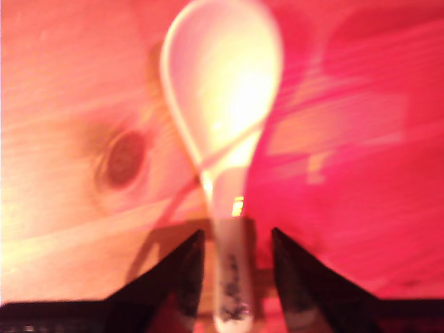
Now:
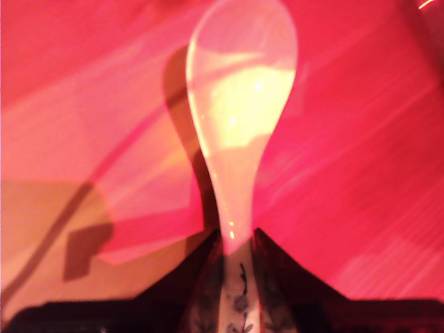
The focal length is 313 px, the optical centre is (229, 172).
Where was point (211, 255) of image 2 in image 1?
on the gripper
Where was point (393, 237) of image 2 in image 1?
out of view
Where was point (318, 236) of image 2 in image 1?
out of view
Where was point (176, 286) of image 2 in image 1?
on the gripper
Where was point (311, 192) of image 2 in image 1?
out of view
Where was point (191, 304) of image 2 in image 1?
on the gripper
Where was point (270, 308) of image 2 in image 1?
on the gripper
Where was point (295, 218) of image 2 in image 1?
out of view
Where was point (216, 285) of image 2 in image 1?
on the gripper
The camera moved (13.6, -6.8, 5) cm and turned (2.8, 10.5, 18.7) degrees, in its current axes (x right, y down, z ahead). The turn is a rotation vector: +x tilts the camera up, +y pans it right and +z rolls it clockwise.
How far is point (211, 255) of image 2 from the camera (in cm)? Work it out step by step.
Same point in image 1: it moves with the camera, so can't triangulate
Depth by eye ~ 10.5 cm
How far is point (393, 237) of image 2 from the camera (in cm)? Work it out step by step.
Same point in image 1: out of view, so can't triangulate
Depth by eye ~ 17.6 cm
